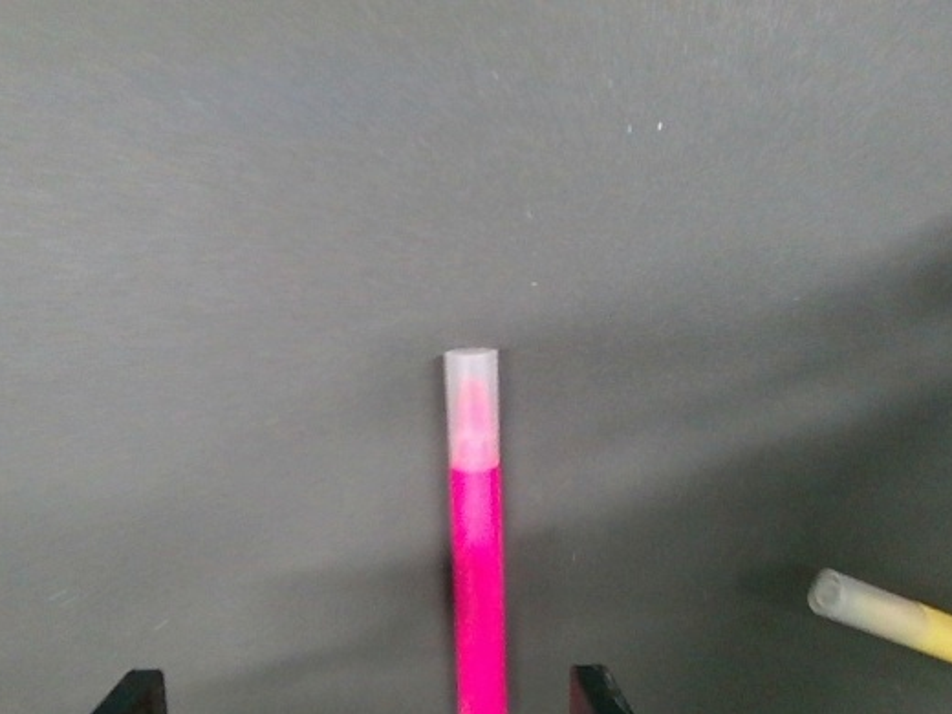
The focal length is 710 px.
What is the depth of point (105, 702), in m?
0.134
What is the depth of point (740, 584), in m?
0.247
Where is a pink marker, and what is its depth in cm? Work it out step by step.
Location: (473, 370)
Edges: (452, 549), (502, 547)
Span in pixels = sqrt((502 - 452)**2 + (549 - 547)**2) = 50 px
True span ~ 1.6 cm
Depth = focal length * true span / span in pixels = 710 * 1.6 / 50 = 22.7 cm
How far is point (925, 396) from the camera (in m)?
0.234
